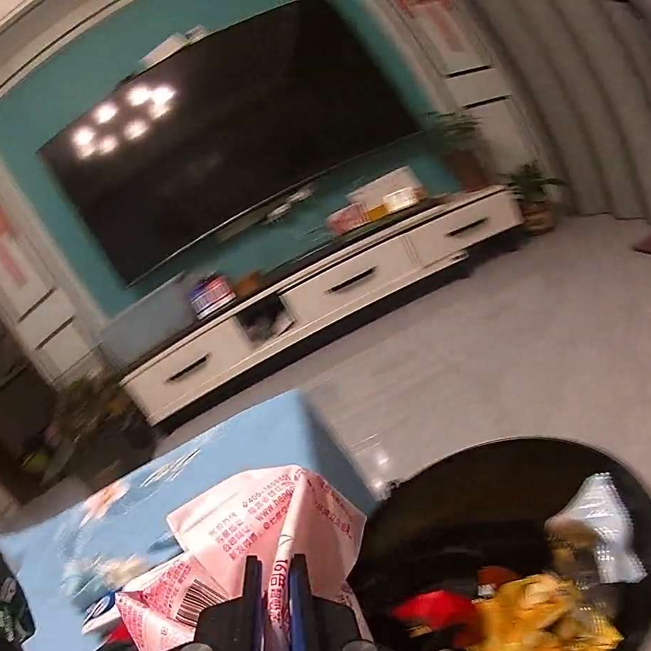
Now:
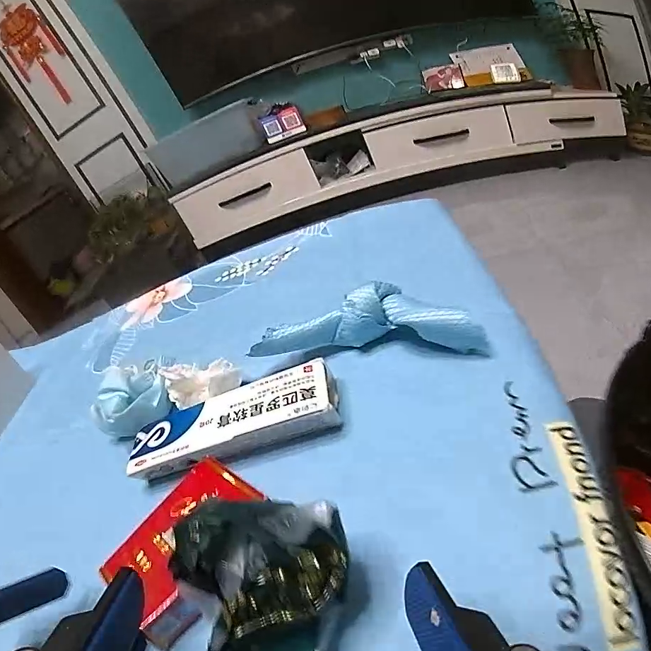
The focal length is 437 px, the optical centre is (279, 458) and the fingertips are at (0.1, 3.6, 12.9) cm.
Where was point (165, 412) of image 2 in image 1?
[104, 592]
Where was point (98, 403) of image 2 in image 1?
[64, 584]
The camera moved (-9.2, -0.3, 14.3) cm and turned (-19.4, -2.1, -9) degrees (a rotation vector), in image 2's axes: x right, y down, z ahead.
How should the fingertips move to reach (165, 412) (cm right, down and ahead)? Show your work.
Match in image 1: (104, 592)
Lens distortion: too large to triangulate
Depth ~ 28.7 cm
Right of the camera ~ -7.7 cm
Down from the camera ~ -3.1 cm
From the fingertips = (right, down, depth) - fingertips = (-7.7, -3.1, 28.7) - (0.1, 3.6, 12.9) = (-7.8, -6.7, 15.8) cm
Is that point where the fingertips would close? no
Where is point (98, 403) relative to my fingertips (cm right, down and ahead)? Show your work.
Match in image 1: (64, 584)
Lens distortion: too large to triangulate
Depth ~ 29.0 cm
Right of the camera ~ -12.8 cm
Down from the camera ~ -4.0 cm
From the fingertips = (right, down, depth) - fingertips = (-12.8, -4.0, 29.0) - (0.1, 3.6, 12.9) = (-12.9, -7.6, 16.1) cm
Is that point where the fingertips would close? no
